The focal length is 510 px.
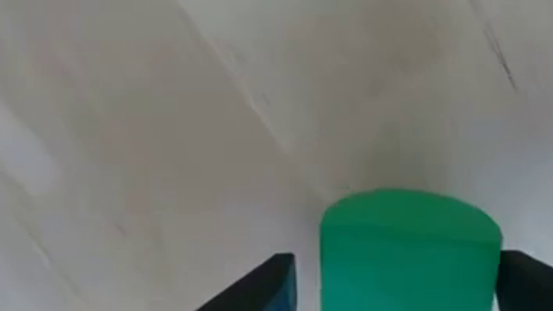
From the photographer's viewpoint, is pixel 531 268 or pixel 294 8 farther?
pixel 294 8

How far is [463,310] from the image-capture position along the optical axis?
0.10 meters

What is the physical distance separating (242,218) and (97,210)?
0.04 m

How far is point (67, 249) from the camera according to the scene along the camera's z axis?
0.14m

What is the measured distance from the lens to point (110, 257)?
141mm

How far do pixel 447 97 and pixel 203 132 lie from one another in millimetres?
58

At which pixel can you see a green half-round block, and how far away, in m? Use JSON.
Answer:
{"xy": [408, 272], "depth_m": 0.104}

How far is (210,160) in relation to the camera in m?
0.13

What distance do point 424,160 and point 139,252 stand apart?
78mm

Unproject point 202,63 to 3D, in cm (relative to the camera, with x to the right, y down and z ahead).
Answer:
(-1.6, -2.1, 11.9)

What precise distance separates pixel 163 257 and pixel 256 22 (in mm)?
66

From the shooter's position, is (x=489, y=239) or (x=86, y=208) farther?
(x=86, y=208)

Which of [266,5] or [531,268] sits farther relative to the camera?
[266,5]

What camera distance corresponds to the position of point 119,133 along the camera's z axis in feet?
0.42

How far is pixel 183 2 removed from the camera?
0.378 ft

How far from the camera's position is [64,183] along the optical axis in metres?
0.13

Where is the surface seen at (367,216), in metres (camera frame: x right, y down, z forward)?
(0.020, 0.013, 0.108)

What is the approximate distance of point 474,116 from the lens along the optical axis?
0.12 m
